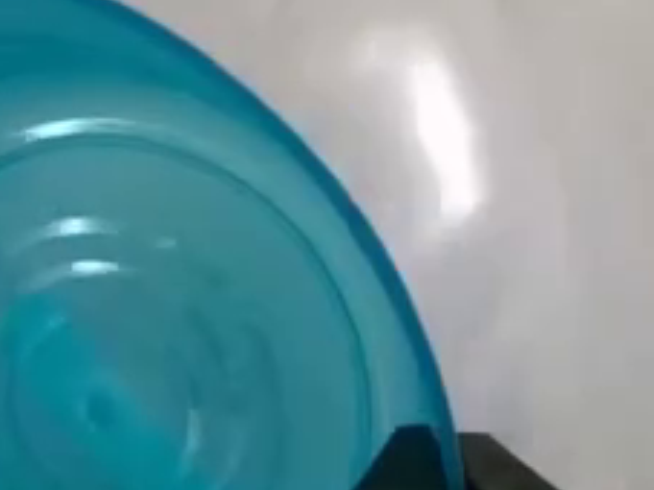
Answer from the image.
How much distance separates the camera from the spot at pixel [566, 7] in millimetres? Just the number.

214

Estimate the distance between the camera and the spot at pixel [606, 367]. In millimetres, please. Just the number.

202

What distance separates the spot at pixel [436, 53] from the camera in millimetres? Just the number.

209

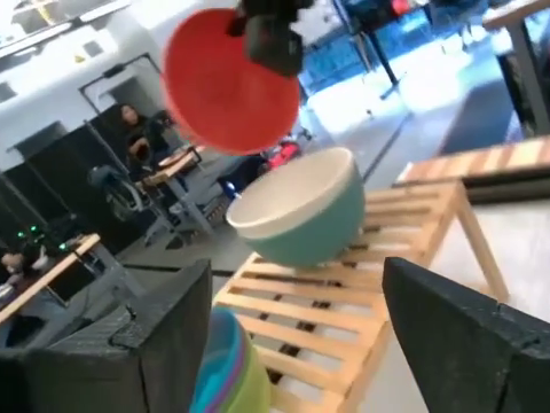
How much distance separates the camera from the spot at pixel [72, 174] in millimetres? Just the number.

3593

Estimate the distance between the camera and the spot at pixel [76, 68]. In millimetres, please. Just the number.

3755

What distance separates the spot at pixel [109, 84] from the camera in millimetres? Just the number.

3825

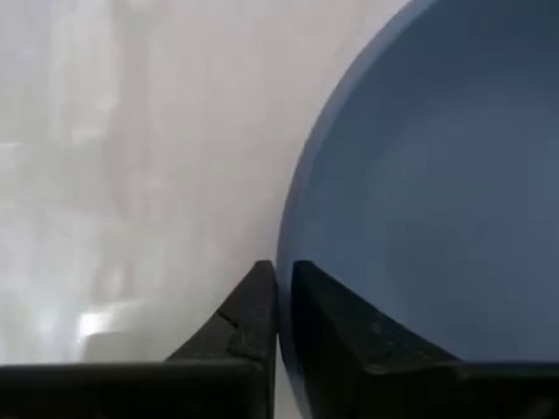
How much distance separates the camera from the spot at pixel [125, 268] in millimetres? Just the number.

157

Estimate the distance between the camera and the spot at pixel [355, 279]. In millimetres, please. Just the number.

125

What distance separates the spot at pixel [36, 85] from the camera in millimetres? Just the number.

169

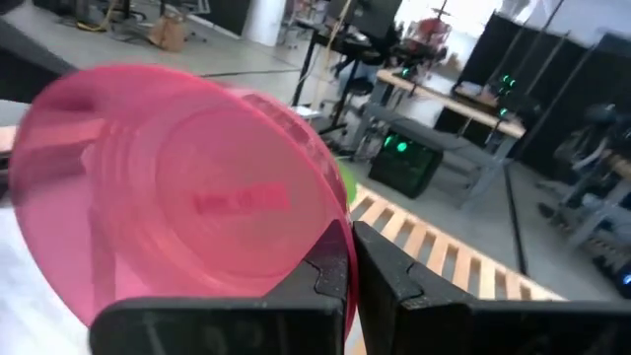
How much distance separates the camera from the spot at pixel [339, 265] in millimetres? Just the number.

72

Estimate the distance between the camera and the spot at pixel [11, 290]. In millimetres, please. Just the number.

342

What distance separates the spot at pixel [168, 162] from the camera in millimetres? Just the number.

133

